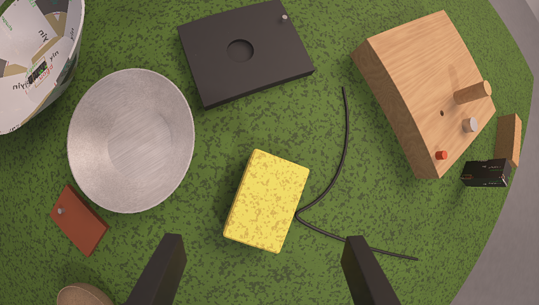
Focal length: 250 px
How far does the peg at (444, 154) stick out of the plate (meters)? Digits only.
0.012
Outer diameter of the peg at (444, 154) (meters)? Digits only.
0.011
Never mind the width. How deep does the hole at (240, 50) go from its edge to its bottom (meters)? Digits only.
0.006
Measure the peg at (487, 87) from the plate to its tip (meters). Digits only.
0.057
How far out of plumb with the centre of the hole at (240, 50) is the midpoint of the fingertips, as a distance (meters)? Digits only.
0.176
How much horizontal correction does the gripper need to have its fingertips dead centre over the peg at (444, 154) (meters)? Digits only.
0.239
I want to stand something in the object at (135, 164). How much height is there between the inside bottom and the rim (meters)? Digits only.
0.039
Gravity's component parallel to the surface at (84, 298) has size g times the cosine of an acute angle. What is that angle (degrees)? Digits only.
90
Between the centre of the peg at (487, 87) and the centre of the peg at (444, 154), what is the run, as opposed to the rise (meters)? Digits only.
0.101
